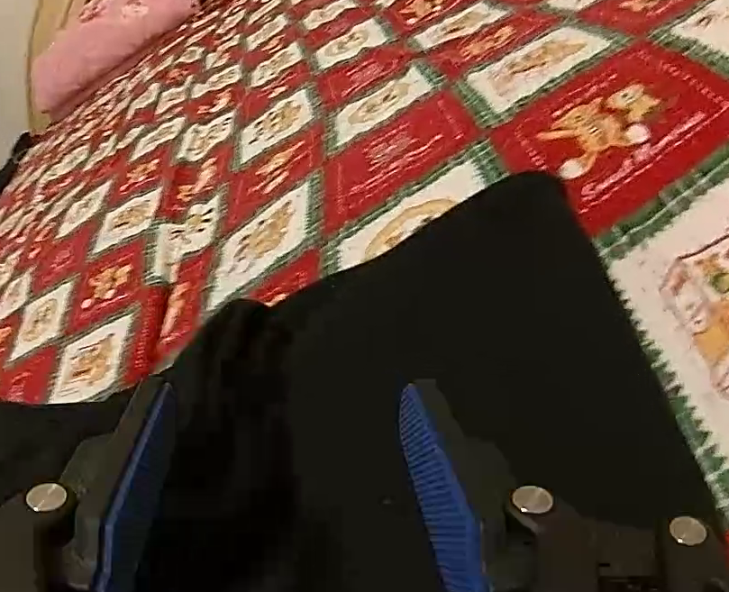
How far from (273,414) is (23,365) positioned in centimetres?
35.6

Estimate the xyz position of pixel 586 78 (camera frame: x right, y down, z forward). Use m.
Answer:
(0.104, -0.095, 0.225)

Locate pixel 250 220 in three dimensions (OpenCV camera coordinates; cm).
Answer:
(-7.5, -5.0, 35.9)

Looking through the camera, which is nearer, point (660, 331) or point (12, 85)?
point (660, 331)

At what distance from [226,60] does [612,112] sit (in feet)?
2.33

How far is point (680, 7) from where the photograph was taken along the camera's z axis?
0.719 feet

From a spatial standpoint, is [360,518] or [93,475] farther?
[360,518]

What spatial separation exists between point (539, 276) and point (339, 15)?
0.58 metres

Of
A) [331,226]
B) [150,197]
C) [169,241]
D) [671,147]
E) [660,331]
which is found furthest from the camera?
[150,197]

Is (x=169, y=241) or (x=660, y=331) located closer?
(x=660, y=331)

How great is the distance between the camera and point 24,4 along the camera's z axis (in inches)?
59.10

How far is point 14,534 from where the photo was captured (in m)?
0.06

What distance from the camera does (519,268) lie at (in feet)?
0.57

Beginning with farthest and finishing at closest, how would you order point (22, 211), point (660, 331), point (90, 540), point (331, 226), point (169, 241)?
point (22, 211) → point (169, 241) → point (331, 226) → point (660, 331) → point (90, 540)

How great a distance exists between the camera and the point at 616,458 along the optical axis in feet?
0.41

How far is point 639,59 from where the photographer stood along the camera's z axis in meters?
0.21

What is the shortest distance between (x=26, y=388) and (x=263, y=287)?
0.26m

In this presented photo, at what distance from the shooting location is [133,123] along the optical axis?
2.692ft

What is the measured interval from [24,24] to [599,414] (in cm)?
214.6

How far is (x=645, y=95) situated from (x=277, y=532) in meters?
0.20

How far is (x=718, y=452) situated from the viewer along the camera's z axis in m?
0.11

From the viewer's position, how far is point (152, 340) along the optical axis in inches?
13.59

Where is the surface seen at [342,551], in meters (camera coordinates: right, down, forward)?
(-0.004, 0.072, 0.145)
